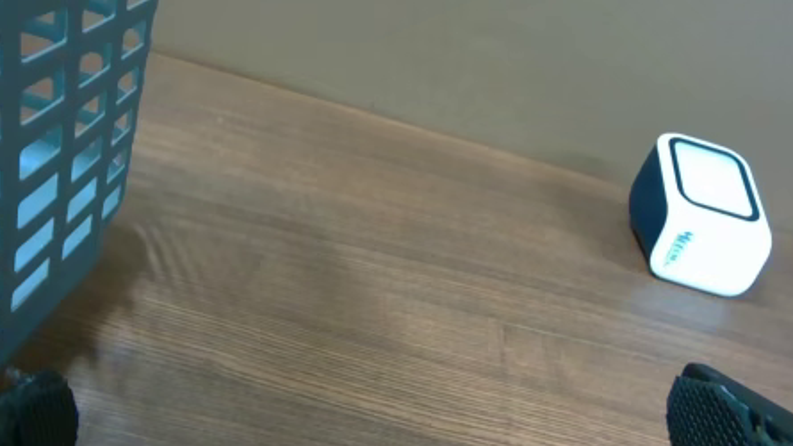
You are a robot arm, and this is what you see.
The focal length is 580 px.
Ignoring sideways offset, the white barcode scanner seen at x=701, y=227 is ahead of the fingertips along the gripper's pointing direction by 33 cm.
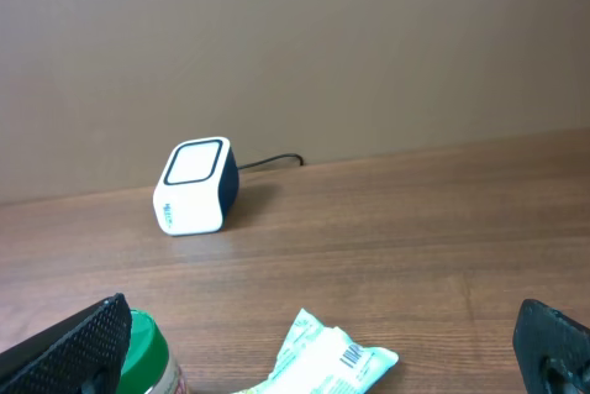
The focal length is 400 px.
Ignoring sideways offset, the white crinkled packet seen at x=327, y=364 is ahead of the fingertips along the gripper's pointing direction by 12 cm.
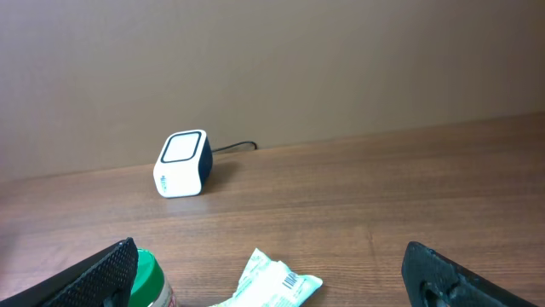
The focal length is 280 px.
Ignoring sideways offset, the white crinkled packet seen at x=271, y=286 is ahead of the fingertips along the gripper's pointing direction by 12 cm.
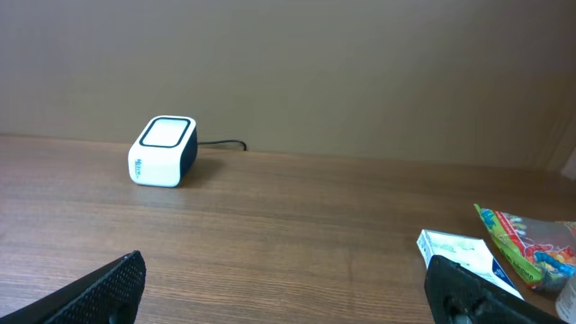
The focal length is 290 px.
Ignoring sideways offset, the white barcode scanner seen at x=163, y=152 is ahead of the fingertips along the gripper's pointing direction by 37 cm.
